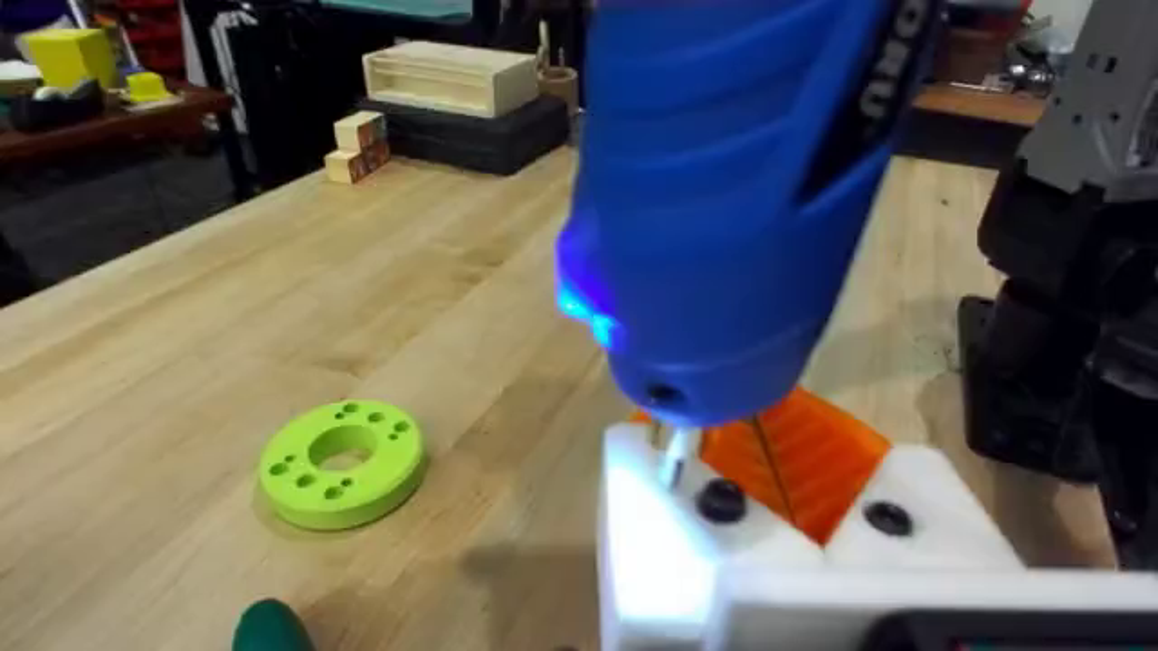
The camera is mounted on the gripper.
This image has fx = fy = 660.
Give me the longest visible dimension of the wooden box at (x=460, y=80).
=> Around 8.6 in long.
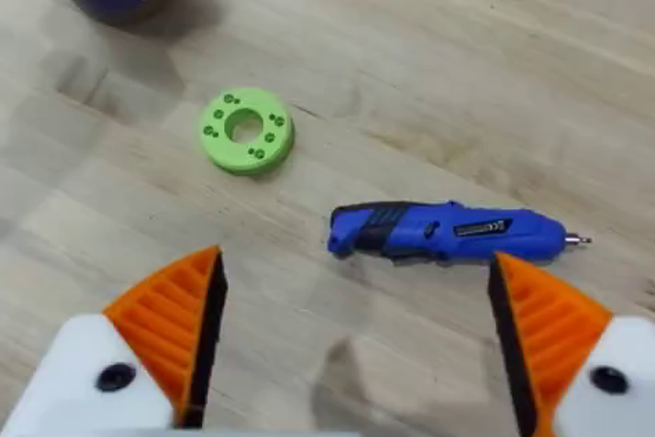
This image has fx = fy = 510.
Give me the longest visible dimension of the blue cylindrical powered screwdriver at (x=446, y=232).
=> Around 7.9 in long.
